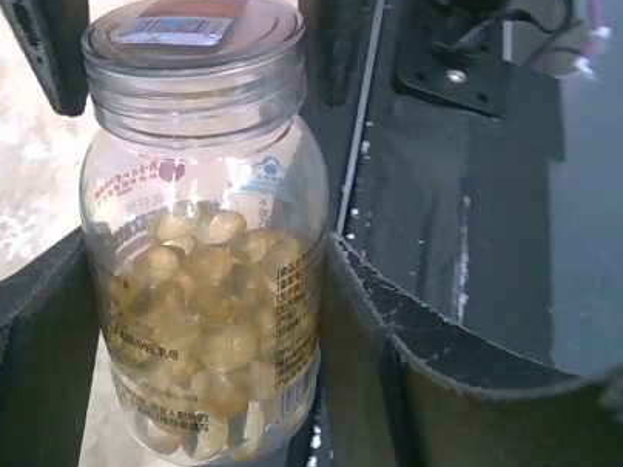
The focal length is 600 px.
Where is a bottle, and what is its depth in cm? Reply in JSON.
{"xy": [205, 171], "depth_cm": 10.2}
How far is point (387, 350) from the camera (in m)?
0.078
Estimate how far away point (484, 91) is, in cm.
36.9
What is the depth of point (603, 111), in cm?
38.6
